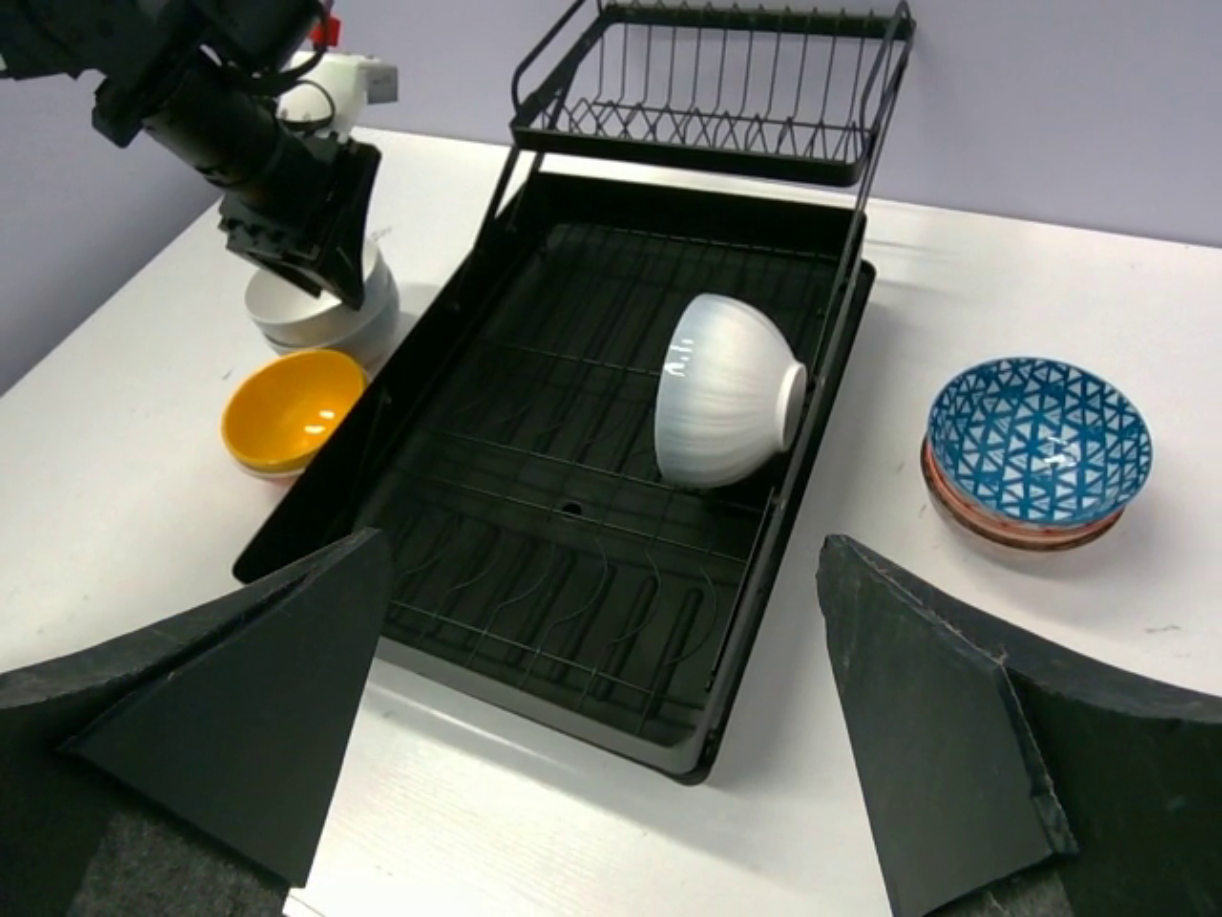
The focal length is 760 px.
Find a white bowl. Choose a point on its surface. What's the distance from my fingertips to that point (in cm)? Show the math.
Where the fingertips would meet: at (599, 550), depth ≈ 14.9 cm
White bowl: at (732, 392), depth ≈ 41.5 cm
Ahead = object depth − fingertip depth = 41.5 − 14.9 = 26.6 cm
Right of the fingertips ≈ 6.3 cm
Down from the fingertips ≈ -5.4 cm
Straight-line distance = √(ahead² + right² + down²) = √(26.6² + 6.3² + (-5.4)²) = 27.9 cm
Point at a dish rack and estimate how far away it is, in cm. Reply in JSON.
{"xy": [583, 593], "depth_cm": 48.6}
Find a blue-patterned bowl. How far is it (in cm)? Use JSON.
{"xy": [1037, 440], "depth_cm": 47.8}
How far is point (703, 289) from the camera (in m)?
0.621
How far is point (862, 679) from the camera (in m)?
0.121
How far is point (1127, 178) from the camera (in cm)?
60.2
